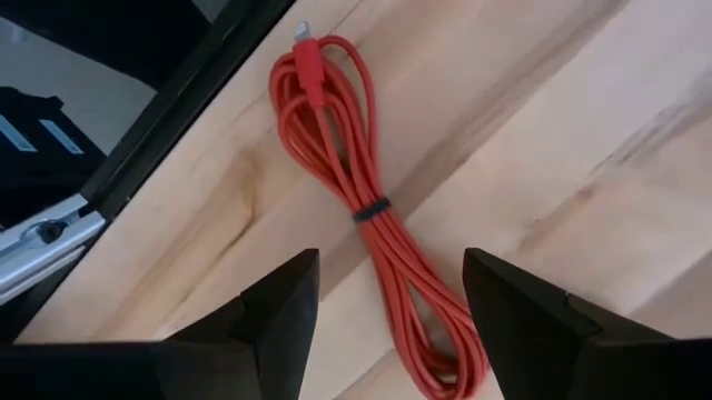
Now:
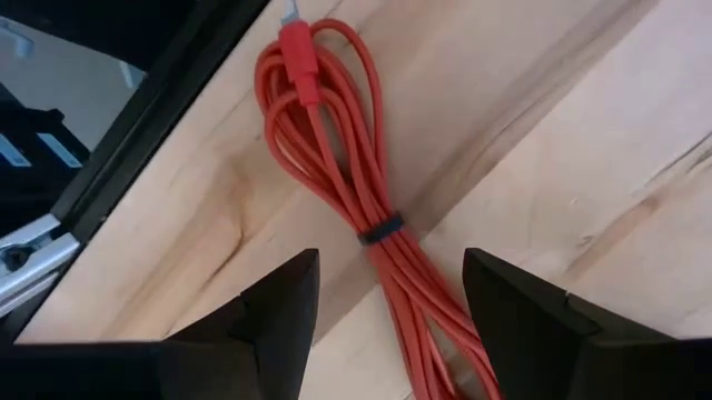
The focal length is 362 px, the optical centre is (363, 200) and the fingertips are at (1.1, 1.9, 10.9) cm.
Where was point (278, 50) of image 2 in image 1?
[292, 61]
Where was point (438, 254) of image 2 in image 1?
[418, 231]
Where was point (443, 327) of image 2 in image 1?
[422, 292]
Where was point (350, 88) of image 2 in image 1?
[350, 94]
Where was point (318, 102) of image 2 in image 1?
[324, 106]
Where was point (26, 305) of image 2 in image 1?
[51, 277]
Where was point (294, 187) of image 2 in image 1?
[299, 174]
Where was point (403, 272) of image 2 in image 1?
[390, 246]
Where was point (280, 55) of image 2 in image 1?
[293, 64]
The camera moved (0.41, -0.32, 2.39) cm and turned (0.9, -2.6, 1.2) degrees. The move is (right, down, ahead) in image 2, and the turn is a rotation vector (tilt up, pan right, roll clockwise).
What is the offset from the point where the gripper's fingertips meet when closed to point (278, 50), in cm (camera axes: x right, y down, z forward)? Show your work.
In image 1: (292, 61)
Lens distortion: small
Without the rotation = (292, 61) rotated by (-0.9, 2.6, -1.2) degrees = (306, 70)
Disparity in x = 306 - 278 = 28 px
Pixels from centre = 306 - 363 = -57 px
Depth = (focal length * move right - pixels from centre * move ahead) / disparity = (362 * 0.41 - (-57) * 2.39) / 28 = (148.42 - (-136.23)) / 28 = 284.65 / 28 = 10.2 cm
Right of the camera = (x - centre x) * depth / focal length = (278 - 363) * 10.2 / 362 = -2.4 cm
Down from the camera = (y - centre y) * depth / focal length = (50 - 200) * 10.2 / 362 = -4.2 cm
From the fingertips = (right, down, depth) - fingertips = (-2.4, -4.2, 10.2) - (1.1, 1.9, 10.9) = (-3.5, -6.1, -0.7) cm
Is that point where the fingertips would close? no
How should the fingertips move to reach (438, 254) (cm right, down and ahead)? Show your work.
In image 1: (418, 231)
Lens distortion: small, but the shift is too small to rely on once the turn is undone
Depth ~ 11.7 cm
Right of the camera = (x - centre x) * depth / focal length = (438 - 363) * 11.7 / 362 = 2.4 cm
Down from the camera = (y - centre y) * depth / focal length = (254 - 200) * 11.7 / 362 = 1.7 cm
From the fingertips = (right, down, depth) - fingertips = (2.4, 1.7, 11.7) - (1.1, 1.9, 10.9) = (1.3, -0.2, 0.8) cm
Is that point where the fingertips would close? maybe
